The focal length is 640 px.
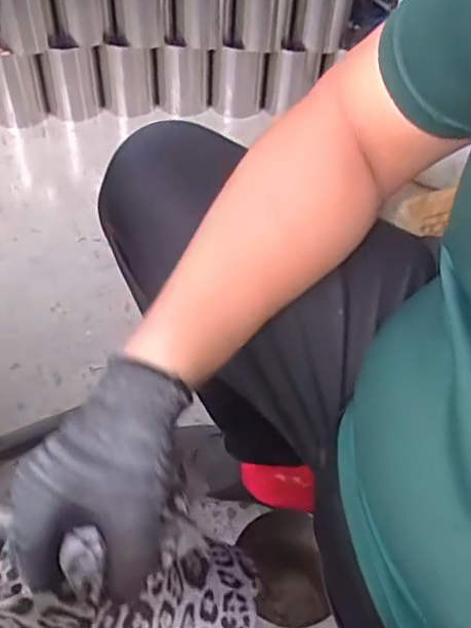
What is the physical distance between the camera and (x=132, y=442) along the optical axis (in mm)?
369

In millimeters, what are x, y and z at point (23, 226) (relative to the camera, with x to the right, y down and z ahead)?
(-397, -162, 1202)

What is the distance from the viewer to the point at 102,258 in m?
1.149

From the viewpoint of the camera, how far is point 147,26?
1340mm

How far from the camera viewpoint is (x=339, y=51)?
4.496ft

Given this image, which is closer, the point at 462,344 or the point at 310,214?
the point at 462,344

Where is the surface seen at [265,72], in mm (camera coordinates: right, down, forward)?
(66, -522, 1404)

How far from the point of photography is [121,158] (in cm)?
54.1

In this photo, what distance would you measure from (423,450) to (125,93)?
4.151ft

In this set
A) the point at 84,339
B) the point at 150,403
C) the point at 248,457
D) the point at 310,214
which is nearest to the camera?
the point at 150,403

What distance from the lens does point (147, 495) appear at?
0.360 meters

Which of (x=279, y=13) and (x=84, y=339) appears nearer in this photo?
(x=84, y=339)

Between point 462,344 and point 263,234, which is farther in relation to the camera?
point 263,234

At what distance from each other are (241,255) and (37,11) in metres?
1.083

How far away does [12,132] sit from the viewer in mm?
1397

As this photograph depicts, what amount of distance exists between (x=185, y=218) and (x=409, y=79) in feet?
0.885

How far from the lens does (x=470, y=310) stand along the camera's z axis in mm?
336

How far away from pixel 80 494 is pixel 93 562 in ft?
0.132

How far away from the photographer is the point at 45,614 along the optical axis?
1.106 ft

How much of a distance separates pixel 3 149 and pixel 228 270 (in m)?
1.116

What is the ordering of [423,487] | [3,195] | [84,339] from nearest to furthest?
[423,487]
[84,339]
[3,195]

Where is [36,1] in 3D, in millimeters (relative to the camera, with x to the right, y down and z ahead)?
(-377, -591, 1236)

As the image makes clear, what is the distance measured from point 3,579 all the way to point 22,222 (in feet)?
2.810
